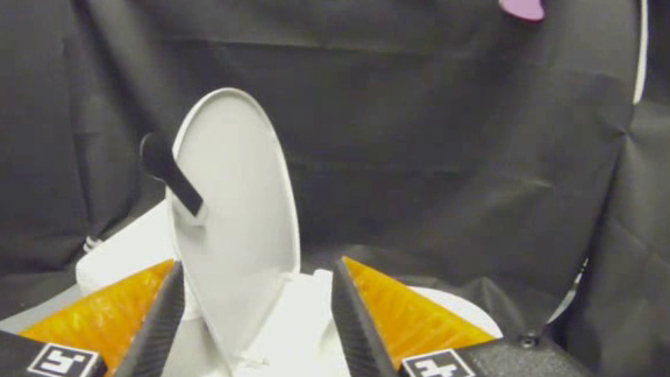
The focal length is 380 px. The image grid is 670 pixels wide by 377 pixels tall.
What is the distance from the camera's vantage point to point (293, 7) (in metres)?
0.926

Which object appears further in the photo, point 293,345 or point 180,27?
point 180,27

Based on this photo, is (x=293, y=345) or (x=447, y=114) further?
(x=447, y=114)

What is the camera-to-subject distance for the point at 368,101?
1047 mm

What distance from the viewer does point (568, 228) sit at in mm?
1059

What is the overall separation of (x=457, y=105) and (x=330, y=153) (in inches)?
16.37

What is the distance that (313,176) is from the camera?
3.886ft

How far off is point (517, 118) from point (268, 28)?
803mm

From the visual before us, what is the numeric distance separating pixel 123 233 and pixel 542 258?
122.4 centimetres

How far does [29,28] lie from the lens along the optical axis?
0.760 meters

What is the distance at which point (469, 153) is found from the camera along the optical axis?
1.095 m

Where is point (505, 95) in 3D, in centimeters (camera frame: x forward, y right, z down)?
(99.3, 51.3, -28.0)

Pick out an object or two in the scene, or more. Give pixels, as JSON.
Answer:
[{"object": "white toilet lid", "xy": [236, 220]}]

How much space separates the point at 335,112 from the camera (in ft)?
3.517

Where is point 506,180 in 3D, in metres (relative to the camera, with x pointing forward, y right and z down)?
(1.112, 0.551, -0.003)

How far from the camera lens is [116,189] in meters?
1.242

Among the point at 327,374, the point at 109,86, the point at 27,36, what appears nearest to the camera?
the point at 327,374

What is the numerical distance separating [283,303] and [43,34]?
114.8 cm
